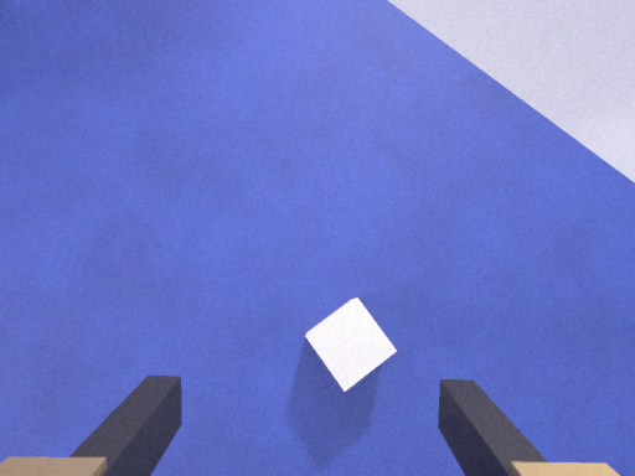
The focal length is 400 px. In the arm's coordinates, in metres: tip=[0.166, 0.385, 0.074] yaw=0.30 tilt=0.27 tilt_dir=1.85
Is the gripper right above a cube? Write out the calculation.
Cube: at (350, 343)
Where the gripper would land: (310, 375)
Gap right in the image ≈ 0.017 m
Gap up in the image ≈ 0.017 m
Image right, in the arm's axes = (cos(yaw), sin(yaw)) = (cos(0.30), sin(0.30)) = (0.955, 0.296)
Image up, in the arm's axes = (-sin(yaw), cos(yaw)) = (-0.296, 0.955)
Move = gap right * image right + gap up * image up = 0.017 * (0.955, 0.296) + 0.017 * (-0.296, 0.955) = (0.011, 0.021) m
New position = tip + move = (0.166, 0.385) + (0.011, 0.021) = (0.177, 0.406) m
Length of the move = sqrt(0.011^2 + 0.021^2) = 0.024 m
Lined up (within 0.02 m)? 0.024 >= 0.02, so no
